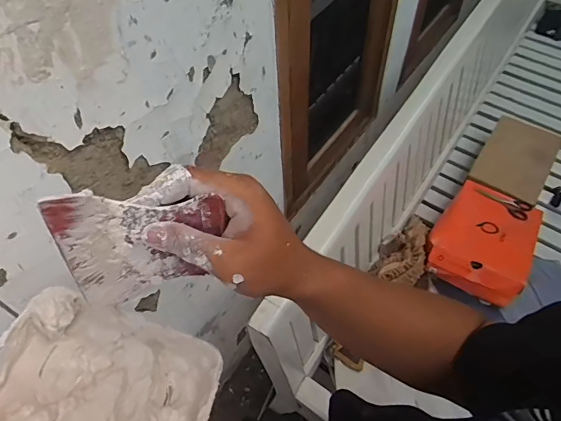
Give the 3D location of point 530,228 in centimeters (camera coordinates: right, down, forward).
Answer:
(71.4, 5.1, 120.0)

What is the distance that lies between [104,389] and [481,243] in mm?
992

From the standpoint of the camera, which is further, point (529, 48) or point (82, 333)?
point (529, 48)

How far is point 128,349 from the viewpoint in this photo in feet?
1.224

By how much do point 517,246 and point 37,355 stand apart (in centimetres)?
114.9

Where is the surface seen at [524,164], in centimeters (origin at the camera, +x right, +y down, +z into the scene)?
(80.4, -15.0, 138.2)

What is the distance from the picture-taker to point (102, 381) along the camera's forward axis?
35.2 cm

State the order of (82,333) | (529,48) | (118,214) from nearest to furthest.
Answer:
(118,214), (82,333), (529,48)

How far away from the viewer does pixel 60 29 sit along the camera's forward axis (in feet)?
1.195

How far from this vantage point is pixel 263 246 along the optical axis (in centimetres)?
28.2

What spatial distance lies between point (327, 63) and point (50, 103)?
130.3cm

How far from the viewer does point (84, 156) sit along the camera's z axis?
457mm

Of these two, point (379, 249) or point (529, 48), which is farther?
point (529, 48)

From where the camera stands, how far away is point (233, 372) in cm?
145.6

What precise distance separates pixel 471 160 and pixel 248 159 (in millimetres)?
994

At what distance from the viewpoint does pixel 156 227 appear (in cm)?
26.7

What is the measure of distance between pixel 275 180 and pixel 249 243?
2.069ft

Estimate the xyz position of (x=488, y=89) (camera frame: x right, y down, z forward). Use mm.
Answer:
(795, -462, 1605)

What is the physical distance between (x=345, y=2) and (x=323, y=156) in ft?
1.998

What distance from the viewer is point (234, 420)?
1358 millimetres

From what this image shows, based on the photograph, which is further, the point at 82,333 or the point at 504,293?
the point at 504,293

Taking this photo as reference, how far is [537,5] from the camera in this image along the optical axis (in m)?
1.829

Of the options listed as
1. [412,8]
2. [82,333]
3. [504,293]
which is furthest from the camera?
[412,8]
